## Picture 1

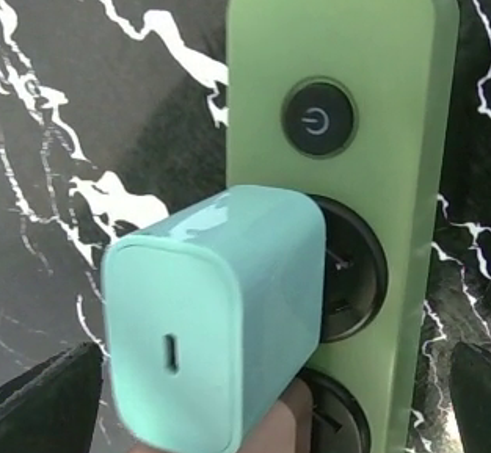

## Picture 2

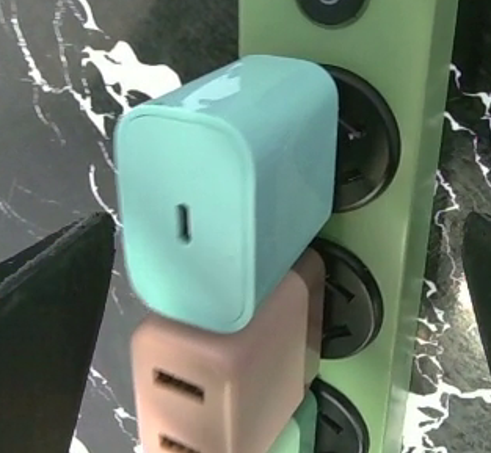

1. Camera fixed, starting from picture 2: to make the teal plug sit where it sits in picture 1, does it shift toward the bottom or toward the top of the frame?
toward the bottom
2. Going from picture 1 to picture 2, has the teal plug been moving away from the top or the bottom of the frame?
the bottom
